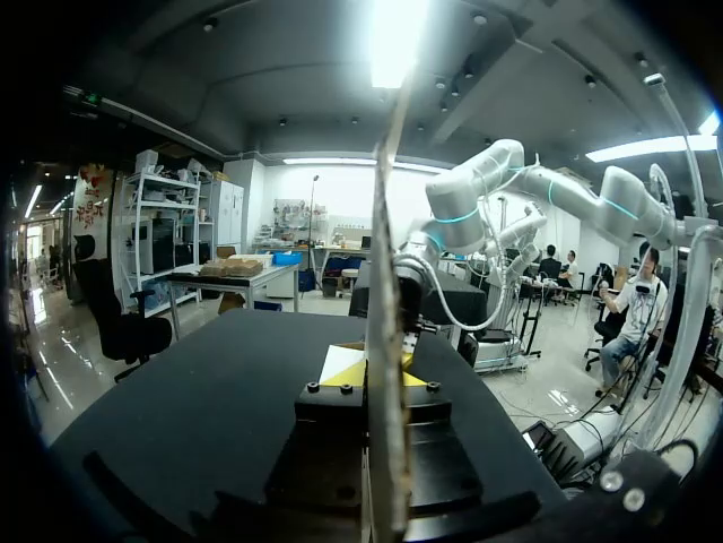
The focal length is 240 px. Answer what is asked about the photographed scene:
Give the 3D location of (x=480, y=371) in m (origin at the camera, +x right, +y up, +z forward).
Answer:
(0.835, -0.706, 1.595)

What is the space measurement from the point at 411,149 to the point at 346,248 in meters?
2.337

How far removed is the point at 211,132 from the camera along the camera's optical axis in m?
2.599

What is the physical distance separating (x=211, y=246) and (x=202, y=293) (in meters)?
0.761

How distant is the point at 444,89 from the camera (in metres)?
2.539

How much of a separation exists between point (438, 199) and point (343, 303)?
3.169 m

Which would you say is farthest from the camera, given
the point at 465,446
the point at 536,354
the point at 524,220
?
the point at 536,354

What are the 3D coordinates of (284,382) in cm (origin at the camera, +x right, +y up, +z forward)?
(-15.9, -18.6, 38.1)

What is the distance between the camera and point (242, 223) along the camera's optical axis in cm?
398.7

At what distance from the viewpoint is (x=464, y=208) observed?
17.16 inches

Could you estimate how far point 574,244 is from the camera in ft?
12.514

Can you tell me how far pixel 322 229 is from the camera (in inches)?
184.92

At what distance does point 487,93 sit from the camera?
1.974 metres

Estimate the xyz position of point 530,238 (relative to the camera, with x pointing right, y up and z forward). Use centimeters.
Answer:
(112.7, 29.5, 140.3)

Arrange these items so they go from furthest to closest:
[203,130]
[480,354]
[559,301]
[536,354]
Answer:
[559,301]
[203,130]
[536,354]
[480,354]

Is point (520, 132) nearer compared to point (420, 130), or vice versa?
point (520, 132)

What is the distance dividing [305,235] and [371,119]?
8.824 feet

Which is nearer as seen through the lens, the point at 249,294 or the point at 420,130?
the point at 249,294

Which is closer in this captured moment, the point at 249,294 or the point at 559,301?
the point at 249,294

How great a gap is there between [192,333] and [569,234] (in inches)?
242.53

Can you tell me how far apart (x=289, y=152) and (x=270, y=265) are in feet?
11.066

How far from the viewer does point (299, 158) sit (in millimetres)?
4192

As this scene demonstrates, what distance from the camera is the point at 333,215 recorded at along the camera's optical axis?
4686 millimetres
